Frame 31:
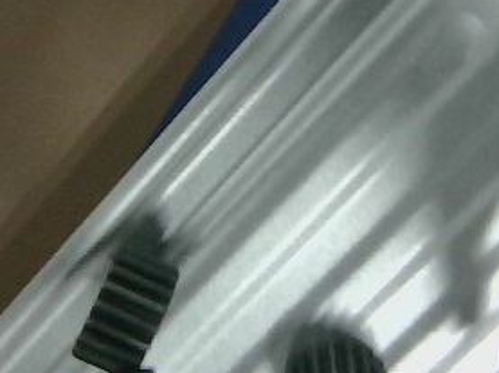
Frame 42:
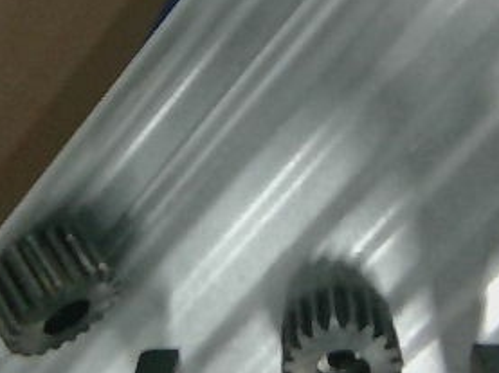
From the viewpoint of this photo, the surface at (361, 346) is 14.9 cm away.
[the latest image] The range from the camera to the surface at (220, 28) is 13.9 cm.
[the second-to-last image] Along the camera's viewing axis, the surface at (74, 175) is 16.1 cm out.
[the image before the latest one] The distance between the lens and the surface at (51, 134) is 15.8 cm.
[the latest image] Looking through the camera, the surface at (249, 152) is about 15.0 cm away.
